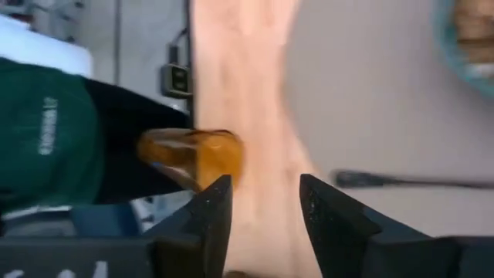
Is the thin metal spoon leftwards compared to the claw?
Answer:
Nope.
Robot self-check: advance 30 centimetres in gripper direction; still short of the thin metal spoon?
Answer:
Nope.
